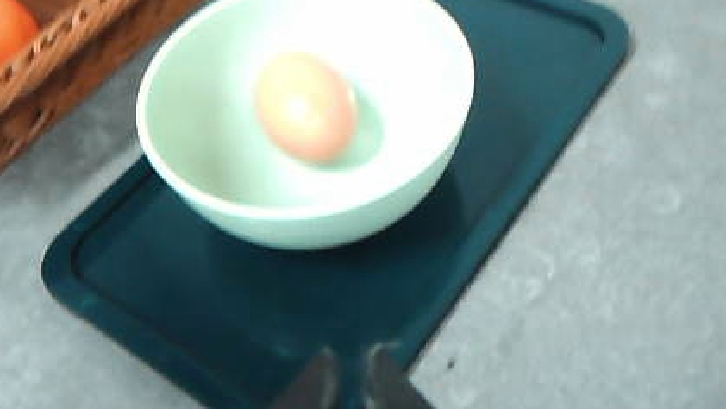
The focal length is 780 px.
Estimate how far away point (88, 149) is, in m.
0.385
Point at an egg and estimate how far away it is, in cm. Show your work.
Pixel: (304, 99)
Edge pixels: (265, 66), (346, 147)
Size in pixels = sqrt((346 - 265)^2 + (147 - 66)^2) = 115 px
Actual size ≈ 5.2 cm
Distance from the camera = focal length * actual size / size in pixels = 780 * 5.2 / 115 = 35.3 cm
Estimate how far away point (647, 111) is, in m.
0.360
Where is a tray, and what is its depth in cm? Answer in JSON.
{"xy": [226, 314], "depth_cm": 31.6}
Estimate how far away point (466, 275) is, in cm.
31.2
